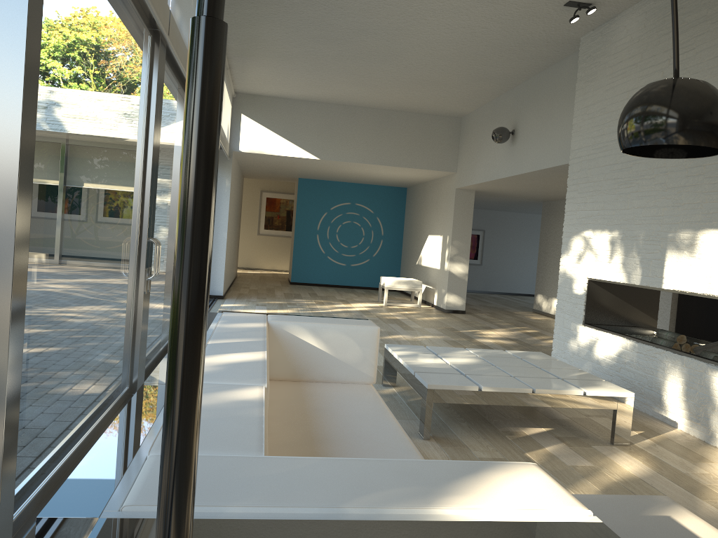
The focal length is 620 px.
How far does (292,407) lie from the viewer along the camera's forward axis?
248 centimetres

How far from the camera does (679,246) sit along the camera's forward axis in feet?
13.5

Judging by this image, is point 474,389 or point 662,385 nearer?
point 474,389

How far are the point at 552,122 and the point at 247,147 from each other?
455cm

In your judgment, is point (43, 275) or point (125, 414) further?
point (43, 275)

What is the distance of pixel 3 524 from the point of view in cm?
166

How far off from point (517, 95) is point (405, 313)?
352 centimetres

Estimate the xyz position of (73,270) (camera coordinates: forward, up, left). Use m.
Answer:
(2.27, -0.04, 1.04)

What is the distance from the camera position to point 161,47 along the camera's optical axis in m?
3.43

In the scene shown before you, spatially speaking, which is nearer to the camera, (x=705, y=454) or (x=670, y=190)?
(x=705, y=454)

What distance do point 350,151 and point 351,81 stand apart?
1.61 metres

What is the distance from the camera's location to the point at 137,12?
2959mm

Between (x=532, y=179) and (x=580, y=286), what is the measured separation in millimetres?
2641

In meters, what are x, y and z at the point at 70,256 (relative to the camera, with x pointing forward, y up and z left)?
(2.22, 0.02, 1.03)

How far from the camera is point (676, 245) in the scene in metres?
4.15

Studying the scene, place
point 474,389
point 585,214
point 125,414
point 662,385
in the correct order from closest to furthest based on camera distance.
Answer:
1. point 125,414
2. point 474,389
3. point 662,385
4. point 585,214

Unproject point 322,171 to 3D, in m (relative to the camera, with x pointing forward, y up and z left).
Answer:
(11.05, 1.60, 0.65)

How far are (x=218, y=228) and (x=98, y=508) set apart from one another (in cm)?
847

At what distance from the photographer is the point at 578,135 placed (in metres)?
5.59

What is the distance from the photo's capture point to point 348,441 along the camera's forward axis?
2.12 m

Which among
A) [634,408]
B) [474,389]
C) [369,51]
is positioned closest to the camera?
[474,389]

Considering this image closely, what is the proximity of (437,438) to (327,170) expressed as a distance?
7917 mm

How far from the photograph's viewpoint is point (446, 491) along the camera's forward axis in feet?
3.43
